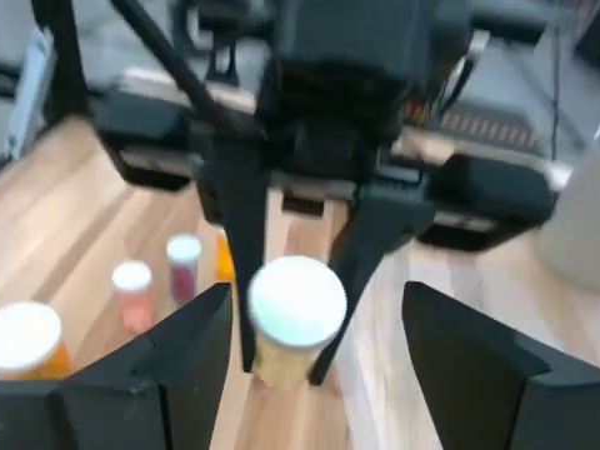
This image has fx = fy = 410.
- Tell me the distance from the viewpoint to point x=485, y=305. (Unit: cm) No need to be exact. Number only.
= 42
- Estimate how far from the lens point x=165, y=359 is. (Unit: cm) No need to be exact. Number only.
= 7
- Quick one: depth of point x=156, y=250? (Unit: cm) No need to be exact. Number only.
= 38
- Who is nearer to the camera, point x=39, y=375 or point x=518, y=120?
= point x=39, y=375
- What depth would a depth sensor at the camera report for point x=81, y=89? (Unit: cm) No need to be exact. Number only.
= 50
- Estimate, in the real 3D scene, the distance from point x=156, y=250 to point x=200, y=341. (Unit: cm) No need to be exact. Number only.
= 32
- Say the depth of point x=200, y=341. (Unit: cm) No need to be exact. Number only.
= 8
